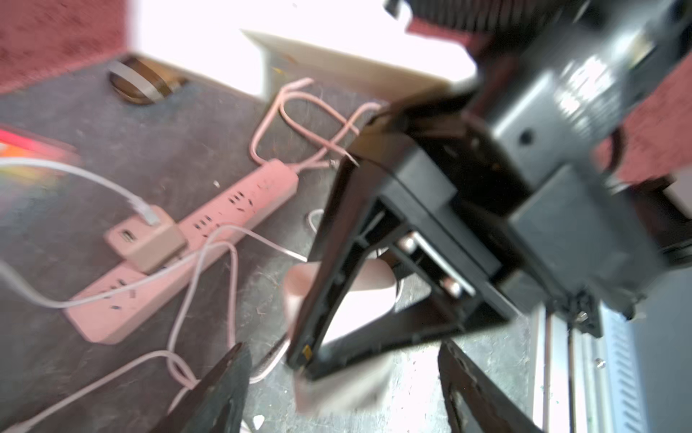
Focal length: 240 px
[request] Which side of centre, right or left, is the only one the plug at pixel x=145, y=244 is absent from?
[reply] right
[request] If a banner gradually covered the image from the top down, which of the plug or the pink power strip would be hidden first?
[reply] the plug
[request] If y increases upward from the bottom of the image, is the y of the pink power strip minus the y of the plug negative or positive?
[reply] negative
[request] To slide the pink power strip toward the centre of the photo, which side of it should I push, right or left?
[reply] left
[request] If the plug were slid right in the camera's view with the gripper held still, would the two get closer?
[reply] yes
